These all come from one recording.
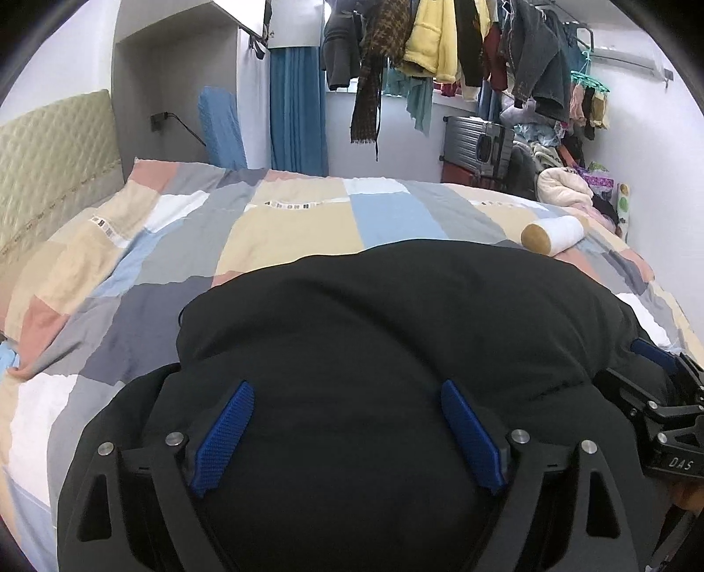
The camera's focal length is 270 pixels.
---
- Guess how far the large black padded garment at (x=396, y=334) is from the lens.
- about 0.140 meters
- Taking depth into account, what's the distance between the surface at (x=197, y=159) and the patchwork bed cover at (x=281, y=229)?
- about 1.042 meters
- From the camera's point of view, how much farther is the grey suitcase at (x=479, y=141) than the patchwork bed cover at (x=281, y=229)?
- about 0.942 meters
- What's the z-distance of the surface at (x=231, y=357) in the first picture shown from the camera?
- about 0.134 meters
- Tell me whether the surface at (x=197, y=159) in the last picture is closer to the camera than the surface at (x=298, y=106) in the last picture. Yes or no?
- yes
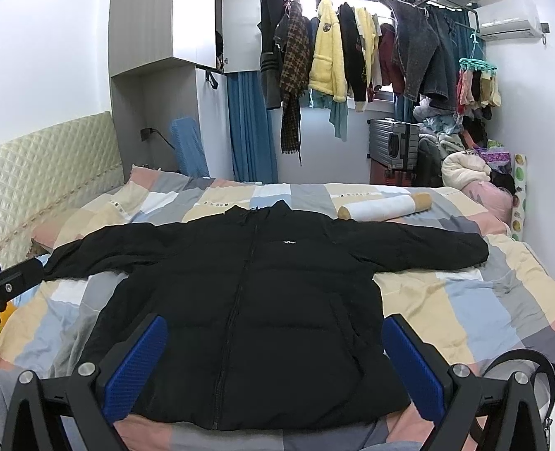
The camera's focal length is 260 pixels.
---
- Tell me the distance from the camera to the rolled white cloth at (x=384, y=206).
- about 0.814 meters
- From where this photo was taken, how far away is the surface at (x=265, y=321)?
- about 0.411 meters
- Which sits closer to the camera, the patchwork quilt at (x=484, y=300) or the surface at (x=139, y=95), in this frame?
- the patchwork quilt at (x=484, y=300)
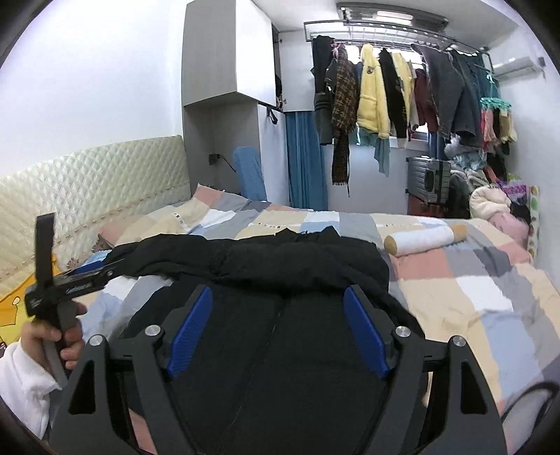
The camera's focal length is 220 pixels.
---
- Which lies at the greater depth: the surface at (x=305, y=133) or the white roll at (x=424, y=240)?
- the surface at (x=305, y=133)
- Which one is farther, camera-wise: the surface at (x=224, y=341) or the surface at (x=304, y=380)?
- the surface at (x=224, y=341)
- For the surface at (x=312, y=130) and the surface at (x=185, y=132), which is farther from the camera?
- the surface at (x=312, y=130)
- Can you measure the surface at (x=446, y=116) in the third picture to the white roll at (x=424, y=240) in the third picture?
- about 1.202 meters
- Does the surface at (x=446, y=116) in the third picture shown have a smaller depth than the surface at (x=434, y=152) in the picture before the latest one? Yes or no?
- yes
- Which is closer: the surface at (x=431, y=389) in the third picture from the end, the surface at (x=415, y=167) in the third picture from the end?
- the surface at (x=431, y=389) in the third picture from the end
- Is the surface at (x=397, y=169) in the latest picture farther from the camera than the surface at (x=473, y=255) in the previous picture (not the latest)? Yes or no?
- yes
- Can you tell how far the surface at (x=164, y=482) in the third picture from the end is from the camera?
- about 0.047 meters
